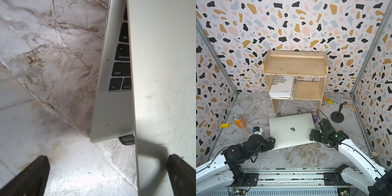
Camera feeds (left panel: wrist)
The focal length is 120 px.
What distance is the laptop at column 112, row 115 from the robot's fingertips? 3.5 in
